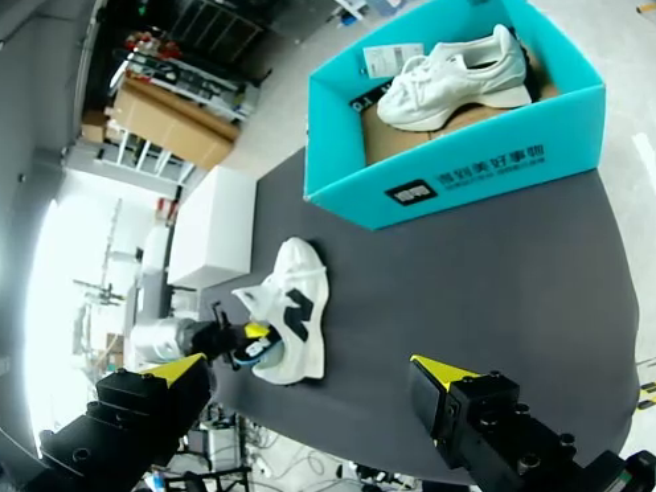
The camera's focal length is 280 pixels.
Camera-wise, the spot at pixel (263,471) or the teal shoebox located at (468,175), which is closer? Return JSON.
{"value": "teal shoebox located at (468,175)"}
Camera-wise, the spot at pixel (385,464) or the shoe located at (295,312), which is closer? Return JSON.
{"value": "spot at pixel (385,464)"}
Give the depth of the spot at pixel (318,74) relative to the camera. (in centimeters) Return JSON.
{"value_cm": 46.5}
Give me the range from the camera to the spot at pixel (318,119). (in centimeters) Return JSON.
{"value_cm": 44.4}
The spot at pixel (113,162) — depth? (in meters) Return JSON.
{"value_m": 3.792}
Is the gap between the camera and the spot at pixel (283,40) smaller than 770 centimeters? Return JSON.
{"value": true}
